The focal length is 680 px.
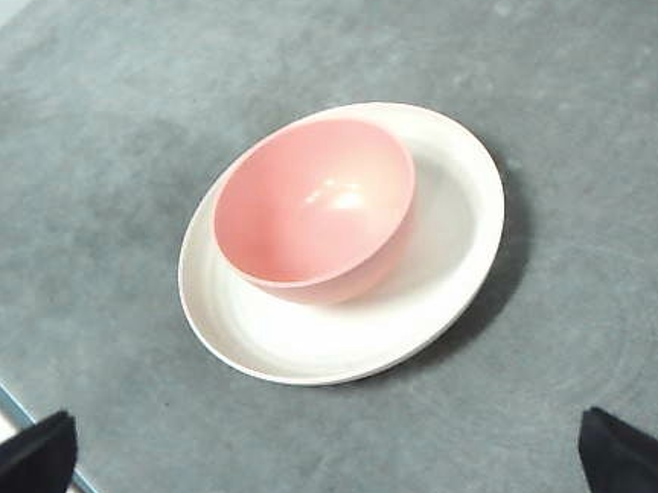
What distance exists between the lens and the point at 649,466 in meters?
0.10

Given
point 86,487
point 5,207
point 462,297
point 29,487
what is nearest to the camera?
point 29,487

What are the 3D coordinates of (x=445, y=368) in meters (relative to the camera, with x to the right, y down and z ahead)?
(0.061, 0.064, 0.356)

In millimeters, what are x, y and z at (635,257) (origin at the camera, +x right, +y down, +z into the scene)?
(159, 6, 358)

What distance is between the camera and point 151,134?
0.56 meters

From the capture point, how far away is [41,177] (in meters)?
0.58

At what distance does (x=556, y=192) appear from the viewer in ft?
1.31

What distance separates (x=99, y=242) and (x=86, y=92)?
19.2 cm

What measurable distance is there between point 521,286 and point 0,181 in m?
0.45

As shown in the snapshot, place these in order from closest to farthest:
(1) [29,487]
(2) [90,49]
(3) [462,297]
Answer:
(1) [29,487]
(3) [462,297]
(2) [90,49]

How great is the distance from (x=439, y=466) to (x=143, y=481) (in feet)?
0.54

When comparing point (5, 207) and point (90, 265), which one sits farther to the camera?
point (5, 207)

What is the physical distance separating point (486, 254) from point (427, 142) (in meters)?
0.10

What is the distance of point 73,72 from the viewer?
656 mm

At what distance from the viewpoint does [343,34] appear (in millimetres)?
553

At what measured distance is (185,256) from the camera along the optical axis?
43.9 centimetres

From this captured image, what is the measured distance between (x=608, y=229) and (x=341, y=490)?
0.649 feet

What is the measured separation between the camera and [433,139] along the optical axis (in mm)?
432

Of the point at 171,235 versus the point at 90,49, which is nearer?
the point at 171,235

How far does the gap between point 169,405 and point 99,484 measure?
0.187 ft

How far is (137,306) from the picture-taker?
458mm

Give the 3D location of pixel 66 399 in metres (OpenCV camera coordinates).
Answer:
(-0.166, 0.097, 0.431)

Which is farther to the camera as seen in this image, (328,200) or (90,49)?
(90,49)
